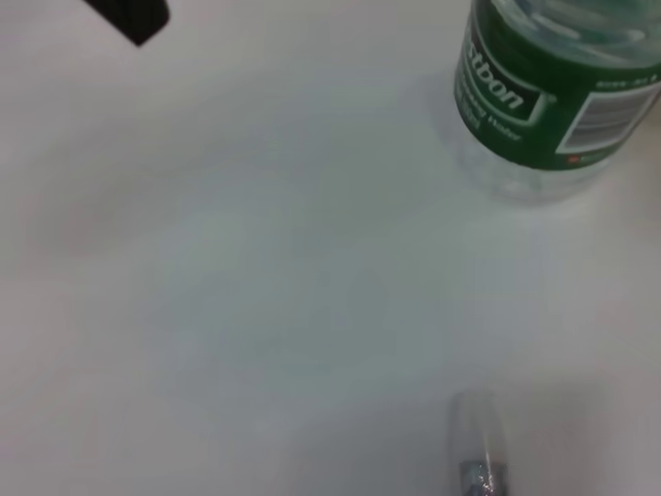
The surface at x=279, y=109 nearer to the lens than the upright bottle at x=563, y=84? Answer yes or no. no
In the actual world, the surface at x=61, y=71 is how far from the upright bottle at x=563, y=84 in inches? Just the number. 7.5
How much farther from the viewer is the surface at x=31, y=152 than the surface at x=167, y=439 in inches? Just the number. 1.4
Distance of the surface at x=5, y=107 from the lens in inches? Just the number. 9.5
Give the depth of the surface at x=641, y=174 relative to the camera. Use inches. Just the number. 8.7
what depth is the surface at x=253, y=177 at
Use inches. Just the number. 9.0
